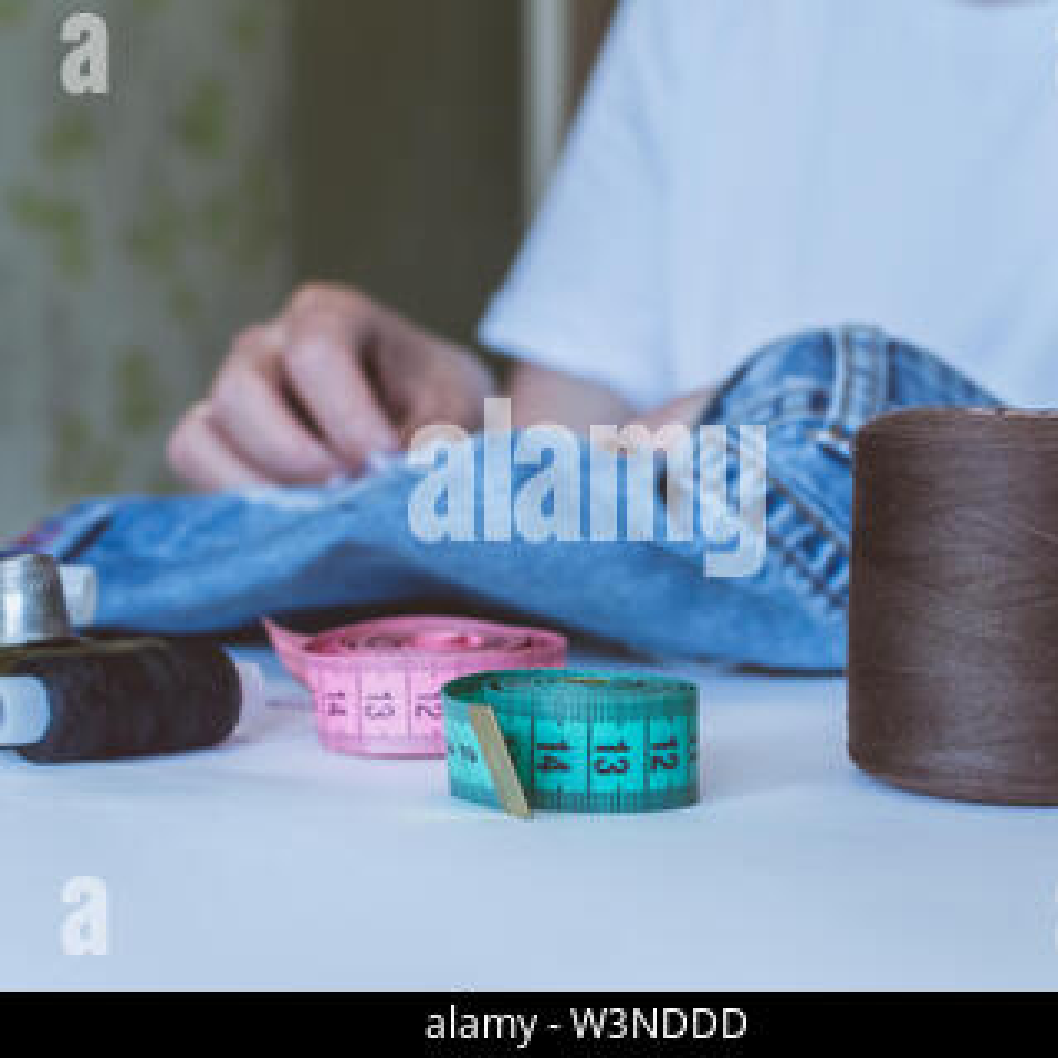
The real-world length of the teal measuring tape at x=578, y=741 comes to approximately 5 cm.
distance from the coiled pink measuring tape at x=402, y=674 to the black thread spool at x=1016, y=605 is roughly 13 cm
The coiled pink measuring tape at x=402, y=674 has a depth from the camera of 56 cm.
